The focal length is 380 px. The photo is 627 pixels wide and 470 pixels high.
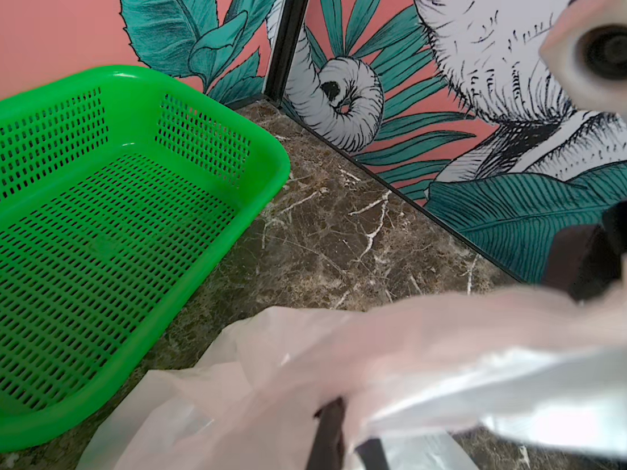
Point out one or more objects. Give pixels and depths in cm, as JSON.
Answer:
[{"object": "green perforated basket", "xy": [40, 249], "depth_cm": 40.8}]

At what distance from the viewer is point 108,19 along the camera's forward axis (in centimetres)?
45.5

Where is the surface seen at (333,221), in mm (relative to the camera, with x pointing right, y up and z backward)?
(30, 21, -570)

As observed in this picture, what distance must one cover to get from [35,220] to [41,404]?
7.43 inches

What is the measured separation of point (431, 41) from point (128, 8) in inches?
17.15

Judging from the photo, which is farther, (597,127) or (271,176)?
(597,127)

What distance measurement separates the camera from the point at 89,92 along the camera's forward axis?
46.1 cm

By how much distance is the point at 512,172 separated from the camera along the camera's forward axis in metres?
0.606

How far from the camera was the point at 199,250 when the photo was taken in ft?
1.523

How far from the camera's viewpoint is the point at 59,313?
0.377m

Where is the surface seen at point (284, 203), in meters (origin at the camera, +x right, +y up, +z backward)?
(-0.042, 0.045, -0.566)

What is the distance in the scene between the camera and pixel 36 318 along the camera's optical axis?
36.8 centimetres

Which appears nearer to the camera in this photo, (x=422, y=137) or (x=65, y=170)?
(x=65, y=170)

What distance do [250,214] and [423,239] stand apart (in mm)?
323

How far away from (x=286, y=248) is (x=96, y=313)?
0.219 m

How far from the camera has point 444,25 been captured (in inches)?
22.18

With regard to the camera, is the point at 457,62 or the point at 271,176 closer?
the point at 271,176

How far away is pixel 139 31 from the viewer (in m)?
0.496
